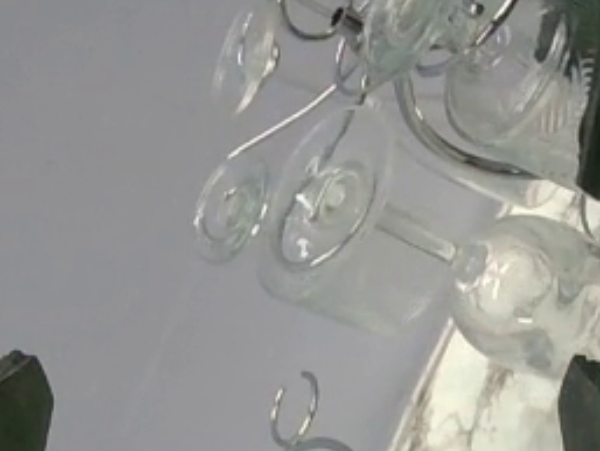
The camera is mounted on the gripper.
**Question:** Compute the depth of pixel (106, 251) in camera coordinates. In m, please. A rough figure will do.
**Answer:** Roughly 0.71 metres.

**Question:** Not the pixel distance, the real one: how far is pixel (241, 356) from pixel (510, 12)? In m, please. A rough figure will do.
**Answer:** Roughly 0.51 metres.

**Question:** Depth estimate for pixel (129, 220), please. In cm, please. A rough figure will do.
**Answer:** Roughly 71 centimetres.

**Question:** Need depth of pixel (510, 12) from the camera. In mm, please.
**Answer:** Roughly 310 millimetres.

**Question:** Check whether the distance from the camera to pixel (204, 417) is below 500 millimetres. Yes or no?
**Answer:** No.

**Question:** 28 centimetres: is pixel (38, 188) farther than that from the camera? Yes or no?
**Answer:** Yes.

